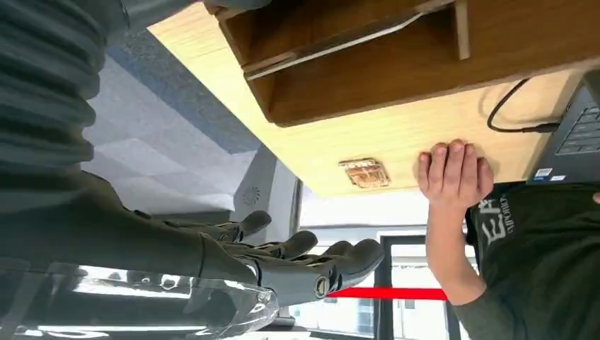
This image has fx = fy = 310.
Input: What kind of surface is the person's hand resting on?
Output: The hand is resting on a light wooden tabletop.
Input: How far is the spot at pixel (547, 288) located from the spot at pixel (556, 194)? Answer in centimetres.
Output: 22 centimetres
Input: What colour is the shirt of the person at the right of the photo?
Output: The shirt is black.
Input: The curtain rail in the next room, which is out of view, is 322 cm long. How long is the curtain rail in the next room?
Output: 322 cm
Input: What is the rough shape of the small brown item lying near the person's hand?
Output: It is roughly rectangular.
